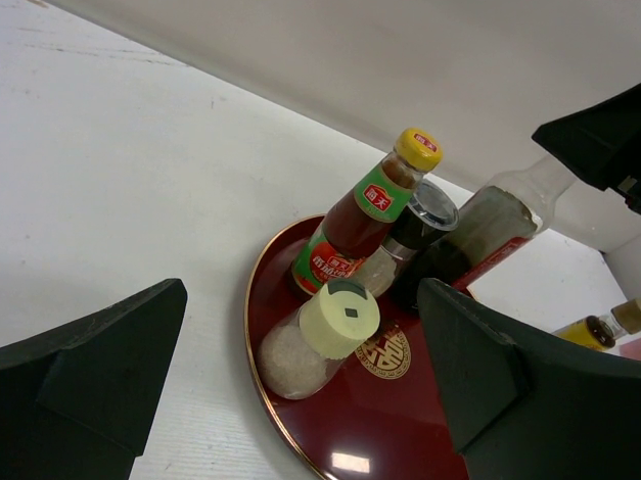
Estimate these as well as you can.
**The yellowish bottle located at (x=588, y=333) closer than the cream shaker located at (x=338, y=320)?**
nope

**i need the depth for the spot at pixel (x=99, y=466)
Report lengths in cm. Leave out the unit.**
9.1

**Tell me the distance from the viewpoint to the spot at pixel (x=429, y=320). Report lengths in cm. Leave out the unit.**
13.6

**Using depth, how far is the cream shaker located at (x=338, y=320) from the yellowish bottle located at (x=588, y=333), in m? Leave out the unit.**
0.308

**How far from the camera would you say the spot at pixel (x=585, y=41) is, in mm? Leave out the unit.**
539

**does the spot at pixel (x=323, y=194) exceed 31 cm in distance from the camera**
yep

